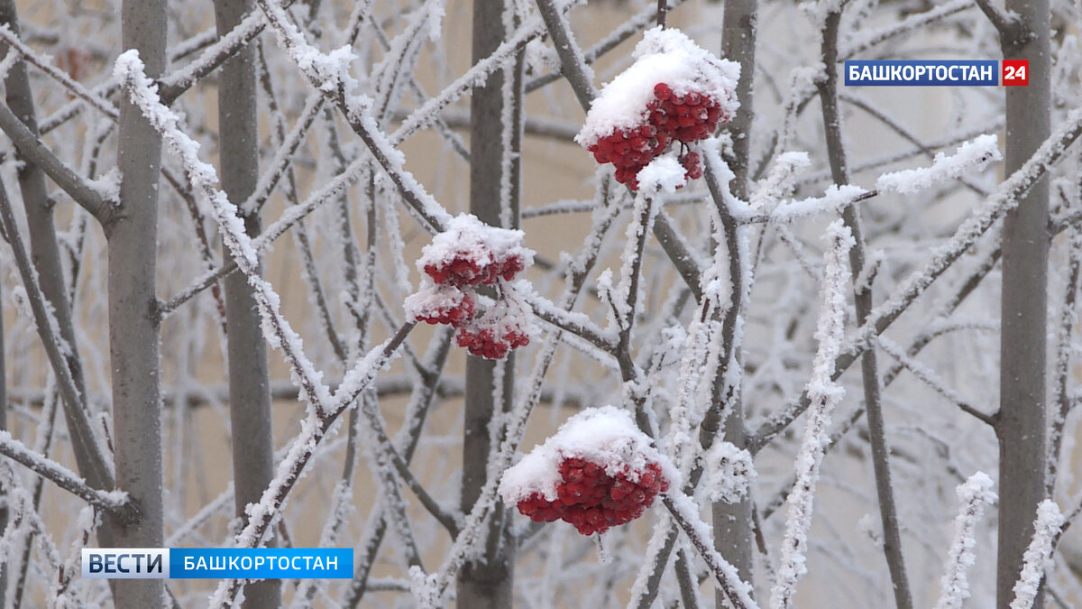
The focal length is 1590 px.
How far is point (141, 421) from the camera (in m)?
1.272
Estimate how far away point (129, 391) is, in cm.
127.1
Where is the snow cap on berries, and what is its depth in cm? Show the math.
Pixel: (589, 446)
Edges: (499, 483), (647, 437)
Span in the image = √((647 − 499)² + (483 − 437)²) = 155 px
Physical span ≈ 9.9 cm
Depth = focal length × physical span ÷ span in the image = 1590 × 9.9 ÷ 155 = 101.6 cm
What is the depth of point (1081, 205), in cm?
148.1
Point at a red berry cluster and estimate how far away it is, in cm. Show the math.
Pixel: (596, 496)
Edges: (518, 508), (667, 485)
Span in the image = √((667 − 518)² + (508 − 485)²) = 151 px
Physical span ≈ 9.6 cm
Depth = focal length × physical span ÷ span in the image = 1590 × 9.6 ÷ 151 = 101.1 cm
